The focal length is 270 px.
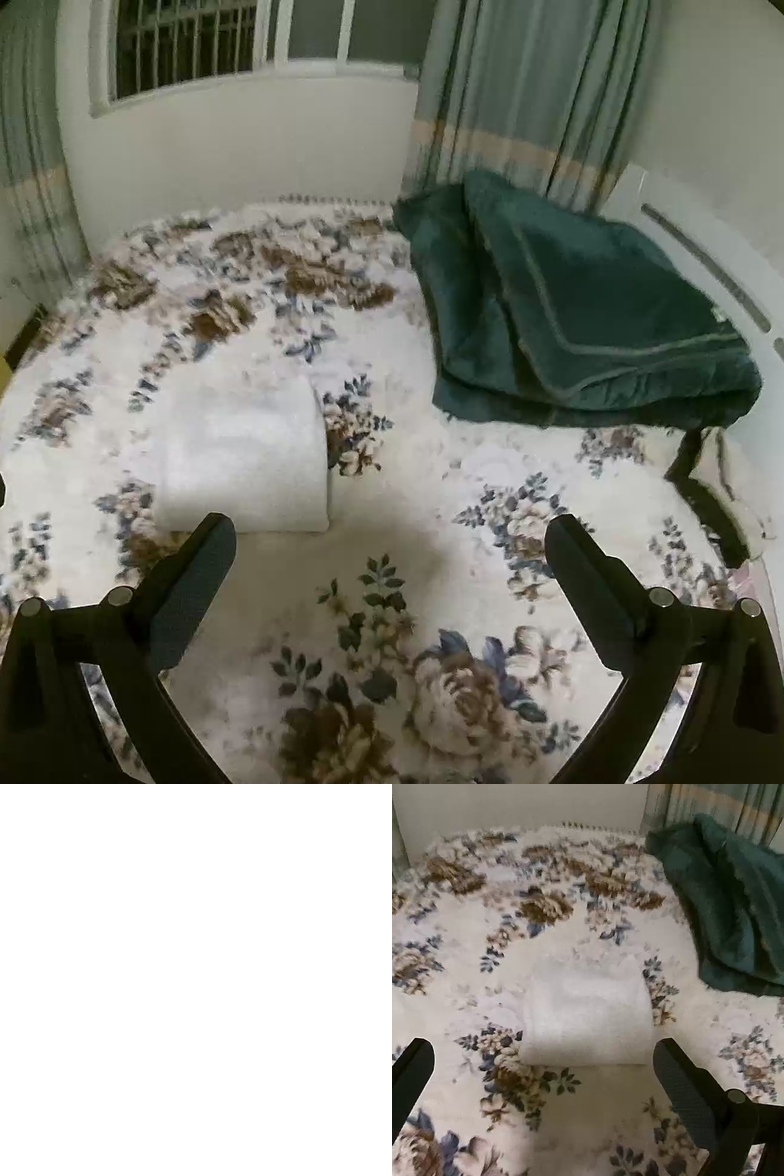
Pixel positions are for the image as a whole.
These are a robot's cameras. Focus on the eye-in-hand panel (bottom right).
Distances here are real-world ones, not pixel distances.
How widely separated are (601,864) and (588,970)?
0.491 m

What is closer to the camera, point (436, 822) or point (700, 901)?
point (700, 901)

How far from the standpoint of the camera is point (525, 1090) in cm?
43.9

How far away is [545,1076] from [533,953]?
305mm

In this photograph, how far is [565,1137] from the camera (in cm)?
39.9

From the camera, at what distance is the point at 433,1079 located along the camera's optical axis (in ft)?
1.349

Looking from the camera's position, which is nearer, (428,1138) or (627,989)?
(428,1138)

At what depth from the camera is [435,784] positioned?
981 mm

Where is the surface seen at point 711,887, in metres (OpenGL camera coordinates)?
(0.361, 0.251, -0.665)

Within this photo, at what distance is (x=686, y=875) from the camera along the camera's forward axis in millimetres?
766

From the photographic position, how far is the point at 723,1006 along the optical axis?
629mm

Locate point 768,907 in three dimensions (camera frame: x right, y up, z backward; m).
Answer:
(0.432, 0.155, -0.500)

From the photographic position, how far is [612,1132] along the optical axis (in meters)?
0.416

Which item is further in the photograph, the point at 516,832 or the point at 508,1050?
the point at 516,832

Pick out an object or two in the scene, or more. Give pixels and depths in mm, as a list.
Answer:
- crumpled dark green blanket (756, 915): 516 mm
- white floral plush cover (437, 971): 560 mm
- folded white fluffy cloth (586, 1014): 559 mm

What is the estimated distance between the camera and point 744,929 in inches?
21.46

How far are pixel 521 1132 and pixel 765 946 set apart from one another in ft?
2.034

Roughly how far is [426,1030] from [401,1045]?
0.218 ft
